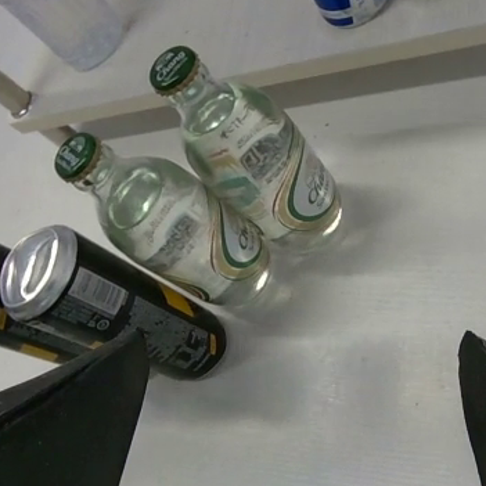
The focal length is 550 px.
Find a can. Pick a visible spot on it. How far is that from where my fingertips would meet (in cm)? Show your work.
Where the fingertips would meet: pixel (300, 350), depth ≈ 14.9 cm
Can: pixel (67, 285), depth ≈ 27.8 cm
Forward = object depth - fingertip depth = 27.8 - 14.9 = 12.9 cm
Right of the fingertips ≈ -12.4 cm
Down from the fingertips ≈ -1.7 cm
Total distance = sqrt(forward^2 + right^2 + down^2) = sqrt(12.9^2 + (-12.4)^2 + (-1.7)^2) = 18.0 cm
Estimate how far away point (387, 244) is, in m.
0.374
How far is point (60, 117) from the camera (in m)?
0.492
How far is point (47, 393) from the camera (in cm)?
10.0
